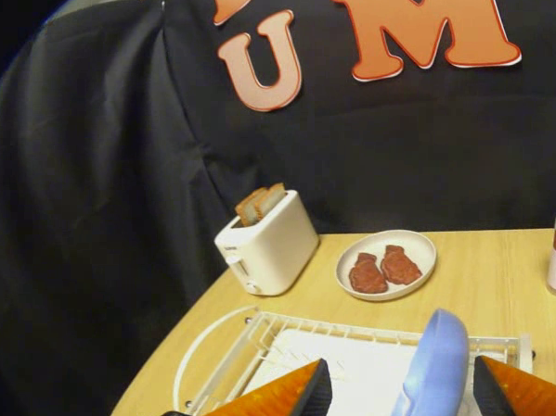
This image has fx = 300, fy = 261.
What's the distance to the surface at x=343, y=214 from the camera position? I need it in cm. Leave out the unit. 82.4
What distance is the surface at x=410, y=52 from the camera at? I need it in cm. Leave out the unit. 49.2
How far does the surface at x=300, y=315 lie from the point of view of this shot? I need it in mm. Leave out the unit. 506
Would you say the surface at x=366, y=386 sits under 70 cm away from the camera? yes
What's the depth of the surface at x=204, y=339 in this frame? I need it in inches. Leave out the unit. 21.9
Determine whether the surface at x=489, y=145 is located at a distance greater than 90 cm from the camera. no
